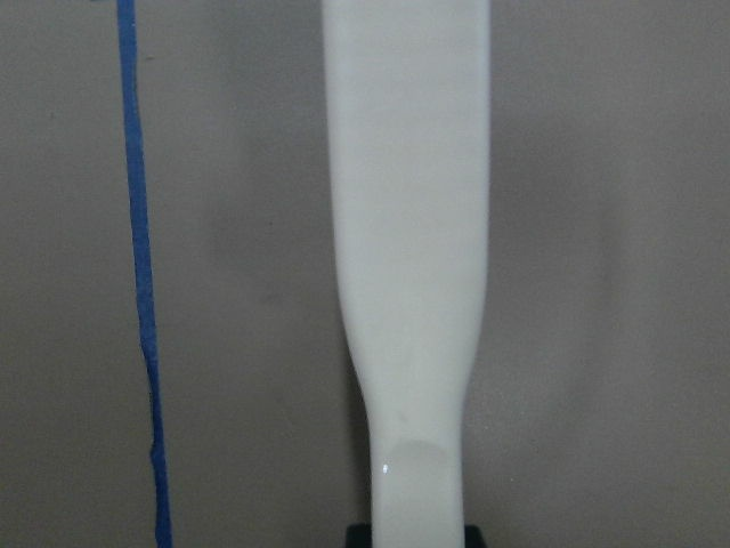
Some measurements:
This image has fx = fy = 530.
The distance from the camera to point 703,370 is 28.4 centimetres.
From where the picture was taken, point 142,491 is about 30.9 centimetres away.
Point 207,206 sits 29.2 centimetres from the camera.
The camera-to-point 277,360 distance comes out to 29.8 centimetres.
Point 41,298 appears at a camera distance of 30.3 centimetres.
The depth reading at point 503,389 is 29.1 centimetres.
